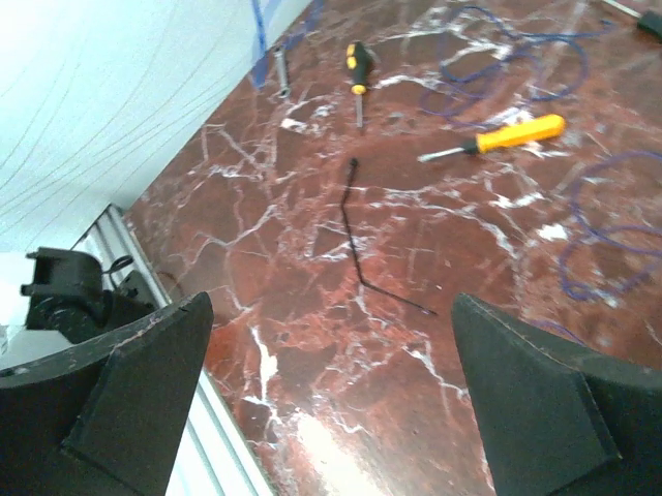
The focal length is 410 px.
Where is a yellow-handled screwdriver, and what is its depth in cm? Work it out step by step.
Pixel: (548, 126)
Opposite edges: (419, 156), (563, 122)
Span in pixels = √((563 - 419)² + (156 - 122)²) = 148 px
Physical span ≈ 13.6 cm
Distance = focal length · physical span / span in pixels = 410 · 13.6 / 148 = 37.7 cm
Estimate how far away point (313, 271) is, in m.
0.437
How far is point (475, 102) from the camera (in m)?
0.429
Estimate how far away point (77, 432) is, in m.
0.076
